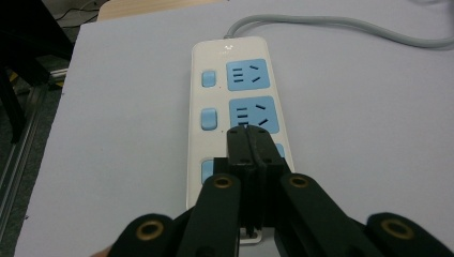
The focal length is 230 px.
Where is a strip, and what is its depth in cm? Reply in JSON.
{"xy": [214, 64], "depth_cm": 20.4}
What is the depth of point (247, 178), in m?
0.077
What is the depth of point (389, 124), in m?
0.192
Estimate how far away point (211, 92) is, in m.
0.188
